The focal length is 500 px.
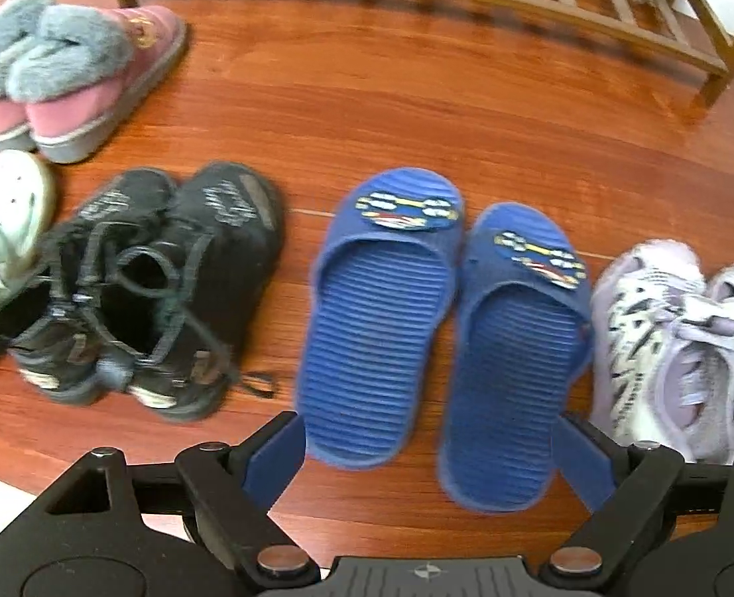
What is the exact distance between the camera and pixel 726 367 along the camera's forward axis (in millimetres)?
224

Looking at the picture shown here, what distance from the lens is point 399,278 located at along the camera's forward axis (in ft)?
0.966

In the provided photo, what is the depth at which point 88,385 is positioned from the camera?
261mm

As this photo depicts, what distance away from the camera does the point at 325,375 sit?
0.878 ft

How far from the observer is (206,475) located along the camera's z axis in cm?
8.9

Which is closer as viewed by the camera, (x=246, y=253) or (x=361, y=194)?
(x=246, y=253)

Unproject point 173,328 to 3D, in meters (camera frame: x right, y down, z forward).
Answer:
(-0.086, 0.013, 0.209)

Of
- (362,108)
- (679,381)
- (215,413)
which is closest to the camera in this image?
(679,381)

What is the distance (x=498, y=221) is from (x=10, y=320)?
11.88 inches

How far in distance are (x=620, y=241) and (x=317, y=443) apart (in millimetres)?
269

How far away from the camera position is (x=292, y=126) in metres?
0.378

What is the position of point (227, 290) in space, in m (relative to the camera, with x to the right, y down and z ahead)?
(-0.073, -0.004, 0.254)

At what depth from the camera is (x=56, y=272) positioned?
0.216m

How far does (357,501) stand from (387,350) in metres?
0.087

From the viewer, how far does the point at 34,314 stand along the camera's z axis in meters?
0.221

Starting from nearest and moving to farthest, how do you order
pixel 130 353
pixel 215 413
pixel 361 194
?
pixel 130 353 < pixel 215 413 < pixel 361 194

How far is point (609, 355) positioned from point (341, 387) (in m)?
0.162

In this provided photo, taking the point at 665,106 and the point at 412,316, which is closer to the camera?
the point at 412,316

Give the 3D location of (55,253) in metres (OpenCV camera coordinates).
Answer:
(-0.161, -0.023, 0.219)

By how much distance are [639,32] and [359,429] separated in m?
0.464

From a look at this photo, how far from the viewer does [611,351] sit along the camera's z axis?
0.911 feet

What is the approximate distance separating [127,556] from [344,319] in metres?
0.226
